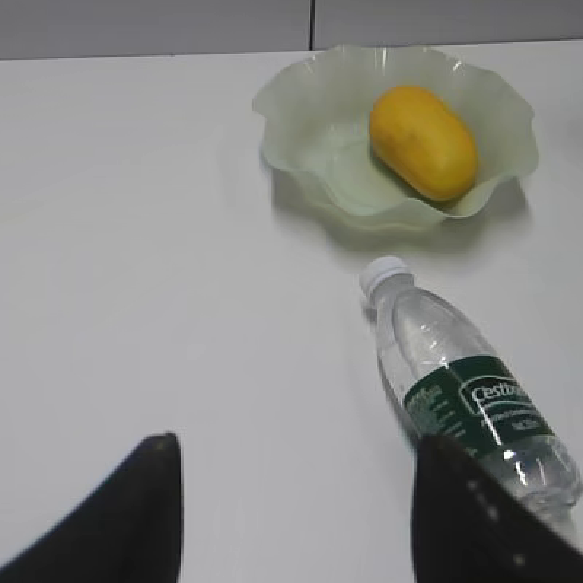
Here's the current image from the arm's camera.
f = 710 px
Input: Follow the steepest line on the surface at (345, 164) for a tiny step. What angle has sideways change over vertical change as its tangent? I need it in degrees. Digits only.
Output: 89
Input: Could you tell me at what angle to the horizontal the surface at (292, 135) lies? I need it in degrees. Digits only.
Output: 60
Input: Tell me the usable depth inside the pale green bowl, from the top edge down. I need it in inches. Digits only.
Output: 2
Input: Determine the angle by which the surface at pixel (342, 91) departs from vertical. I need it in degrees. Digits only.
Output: 34
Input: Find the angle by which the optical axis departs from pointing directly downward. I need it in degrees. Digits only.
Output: 43
